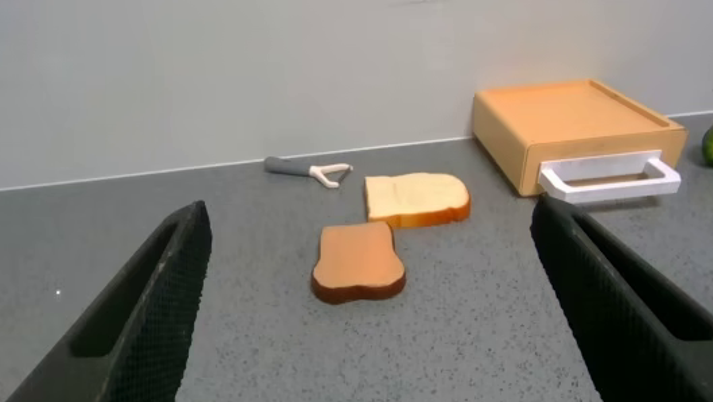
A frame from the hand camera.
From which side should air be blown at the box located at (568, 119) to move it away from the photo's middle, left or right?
left

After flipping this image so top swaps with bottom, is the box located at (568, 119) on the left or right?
right

